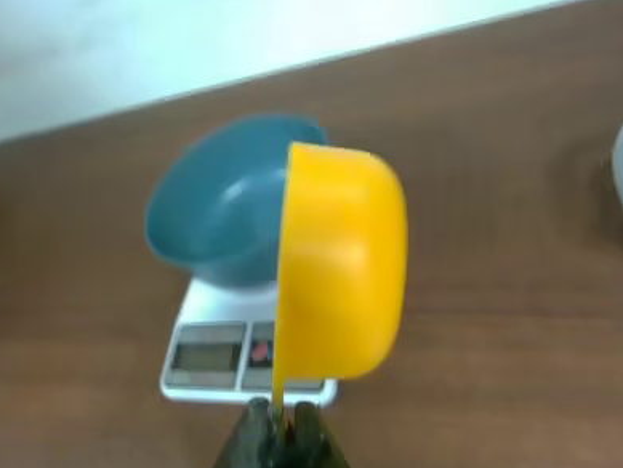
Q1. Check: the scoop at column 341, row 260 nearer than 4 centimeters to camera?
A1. no

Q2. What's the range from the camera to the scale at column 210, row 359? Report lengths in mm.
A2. 421 millimeters

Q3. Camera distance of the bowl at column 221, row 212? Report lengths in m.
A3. 0.495 meters

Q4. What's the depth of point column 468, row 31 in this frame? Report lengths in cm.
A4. 62.8 centimeters

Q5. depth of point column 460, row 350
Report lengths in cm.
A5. 37.4 centimeters

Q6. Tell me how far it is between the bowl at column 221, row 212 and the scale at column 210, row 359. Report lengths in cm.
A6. 14.4 centimeters

